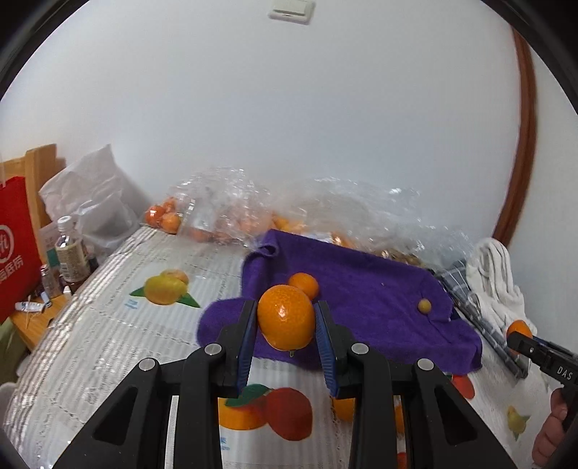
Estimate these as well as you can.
Question: Width of the orange tangerine please. Use cm.
Answer: 3 cm

Question: ok so the purple towel and the orange tangerine, which one is further away from the camera in this shot
(A) the orange tangerine
(B) the purple towel
Answer: B

